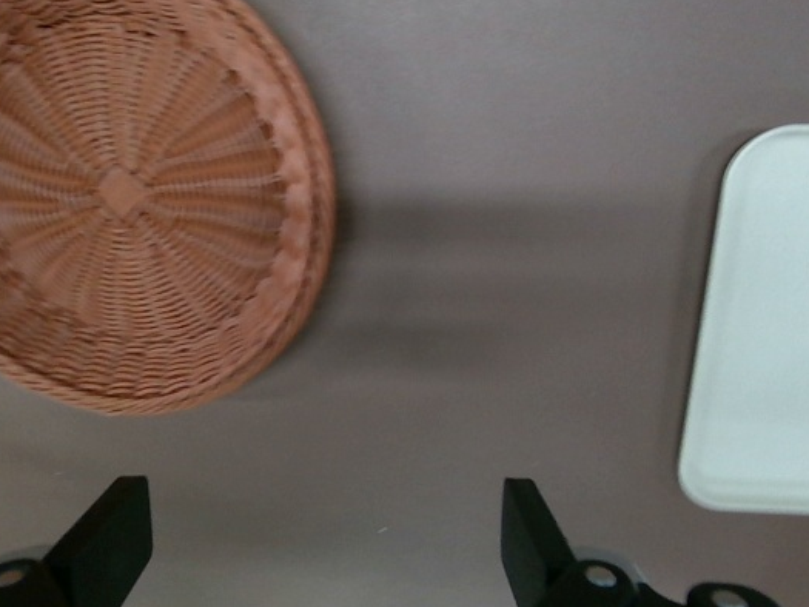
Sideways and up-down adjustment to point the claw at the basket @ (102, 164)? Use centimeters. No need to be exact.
left by 17 and up by 10
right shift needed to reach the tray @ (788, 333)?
yes
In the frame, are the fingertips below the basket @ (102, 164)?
yes
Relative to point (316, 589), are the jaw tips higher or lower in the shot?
higher
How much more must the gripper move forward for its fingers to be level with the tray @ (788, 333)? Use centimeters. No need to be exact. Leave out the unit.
23
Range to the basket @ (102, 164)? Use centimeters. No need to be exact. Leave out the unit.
40
